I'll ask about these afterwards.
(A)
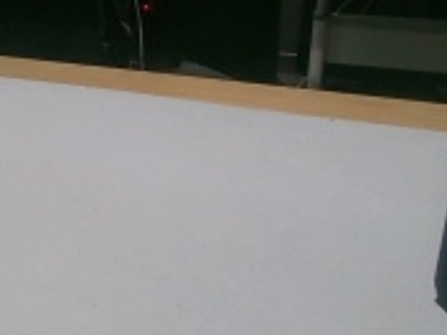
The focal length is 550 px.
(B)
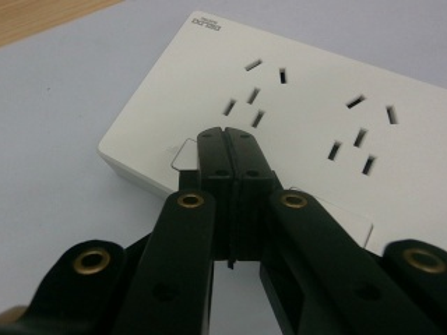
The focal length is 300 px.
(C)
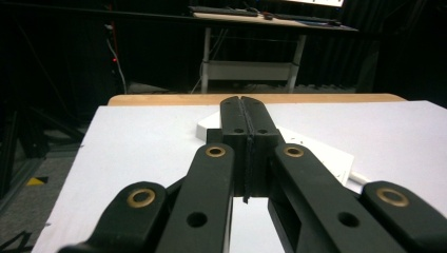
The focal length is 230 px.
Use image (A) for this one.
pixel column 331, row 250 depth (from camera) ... 27.9 cm
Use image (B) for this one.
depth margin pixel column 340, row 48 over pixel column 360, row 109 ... 3.9 cm
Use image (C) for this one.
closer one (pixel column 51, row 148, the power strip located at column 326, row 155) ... The power strip located at column 326, row 155
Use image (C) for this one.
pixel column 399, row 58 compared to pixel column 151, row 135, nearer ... Pixel column 151, row 135
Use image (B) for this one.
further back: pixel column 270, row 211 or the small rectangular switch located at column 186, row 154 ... The small rectangular switch located at column 186, row 154
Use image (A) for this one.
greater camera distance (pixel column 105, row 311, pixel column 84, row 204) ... Pixel column 84, row 204
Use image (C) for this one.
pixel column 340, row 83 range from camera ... 264.6 cm
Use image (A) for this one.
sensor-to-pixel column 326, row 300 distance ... 24.8 cm
